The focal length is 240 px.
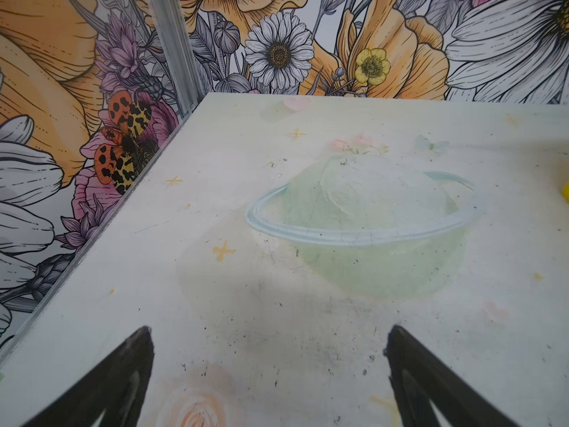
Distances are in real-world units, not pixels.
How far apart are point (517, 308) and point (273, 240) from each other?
0.22 metres

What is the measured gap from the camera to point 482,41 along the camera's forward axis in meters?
0.38

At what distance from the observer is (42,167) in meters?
0.26

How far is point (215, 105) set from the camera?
0.45 m

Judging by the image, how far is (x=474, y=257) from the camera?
244 millimetres

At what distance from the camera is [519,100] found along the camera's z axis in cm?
43.0

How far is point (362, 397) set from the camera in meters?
0.18

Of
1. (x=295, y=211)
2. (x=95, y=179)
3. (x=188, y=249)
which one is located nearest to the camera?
(x=188, y=249)

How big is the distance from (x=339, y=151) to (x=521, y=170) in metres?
0.22

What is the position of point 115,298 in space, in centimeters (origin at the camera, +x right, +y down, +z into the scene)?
(-16.5, 7.6, 22.5)

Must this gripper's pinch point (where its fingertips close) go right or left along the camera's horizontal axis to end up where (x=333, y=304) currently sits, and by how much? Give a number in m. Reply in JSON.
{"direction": "right", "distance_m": 0.049}

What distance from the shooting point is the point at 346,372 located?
188 millimetres

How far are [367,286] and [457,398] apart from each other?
6.49 inches

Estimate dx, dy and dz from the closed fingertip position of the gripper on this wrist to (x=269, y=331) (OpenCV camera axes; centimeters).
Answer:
(-0.7, 4.5, 11.0)

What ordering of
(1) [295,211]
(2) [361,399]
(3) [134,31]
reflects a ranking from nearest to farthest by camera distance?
(2) [361,399]
(1) [295,211]
(3) [134,31]

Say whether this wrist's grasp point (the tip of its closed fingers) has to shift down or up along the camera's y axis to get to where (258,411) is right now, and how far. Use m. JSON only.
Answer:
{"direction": "down", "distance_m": 0.083}

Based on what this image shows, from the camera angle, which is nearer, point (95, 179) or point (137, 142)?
point (95, 179)

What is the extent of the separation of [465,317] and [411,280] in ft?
0.15

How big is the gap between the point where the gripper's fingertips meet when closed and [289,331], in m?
0.12

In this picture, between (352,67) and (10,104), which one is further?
(352,67)

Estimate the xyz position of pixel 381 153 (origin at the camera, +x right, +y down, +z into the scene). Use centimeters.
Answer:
(13.7, -8.0, 34.5)

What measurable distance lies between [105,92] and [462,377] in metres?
0.49

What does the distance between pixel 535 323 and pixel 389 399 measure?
0.450ft

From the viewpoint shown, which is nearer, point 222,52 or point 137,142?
point 137,142

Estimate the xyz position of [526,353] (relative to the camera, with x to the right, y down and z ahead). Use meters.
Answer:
(0.182, 0.099, 0.194)

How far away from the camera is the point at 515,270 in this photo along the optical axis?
0.23 m

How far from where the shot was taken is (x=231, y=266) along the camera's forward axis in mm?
243
